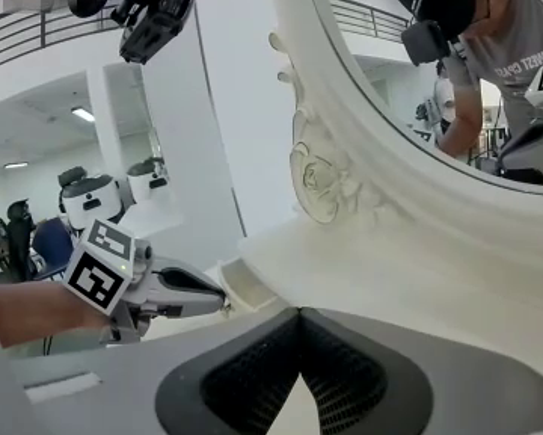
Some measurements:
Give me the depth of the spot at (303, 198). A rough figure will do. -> 368 mm.
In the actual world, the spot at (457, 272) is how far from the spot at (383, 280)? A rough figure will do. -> 77 mm.
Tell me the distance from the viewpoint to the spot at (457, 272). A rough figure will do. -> 179 mm.
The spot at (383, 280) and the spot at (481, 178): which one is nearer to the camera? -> The spot at (481, 178).
